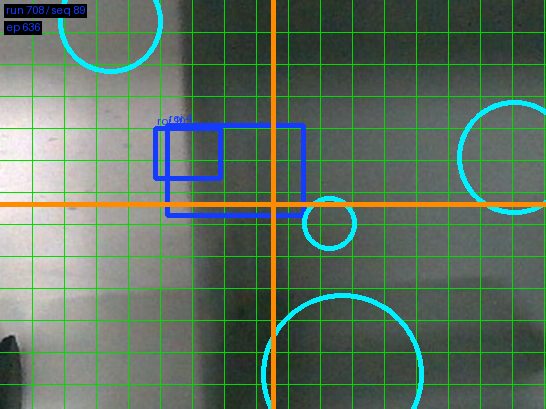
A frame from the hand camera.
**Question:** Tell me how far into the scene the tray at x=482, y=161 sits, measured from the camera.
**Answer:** Estimated at 11.4 cm.

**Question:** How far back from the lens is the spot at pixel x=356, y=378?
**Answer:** The depth is 11.0 cm.

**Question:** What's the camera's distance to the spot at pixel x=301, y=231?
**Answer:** It's about 11.0 cm away.

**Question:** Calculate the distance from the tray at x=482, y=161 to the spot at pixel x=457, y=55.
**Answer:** I'd say 1.8 cm.

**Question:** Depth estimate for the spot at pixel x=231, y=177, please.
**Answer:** It's about 10.8 cm away.

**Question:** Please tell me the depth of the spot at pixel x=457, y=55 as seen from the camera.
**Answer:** That's 11.6 cm.

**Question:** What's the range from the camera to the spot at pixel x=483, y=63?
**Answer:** About 11.7 cm.

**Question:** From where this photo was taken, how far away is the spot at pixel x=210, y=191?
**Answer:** About 10.6 cm from the camera.

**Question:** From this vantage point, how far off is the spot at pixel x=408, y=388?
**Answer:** Estimated at 11.1 cm.

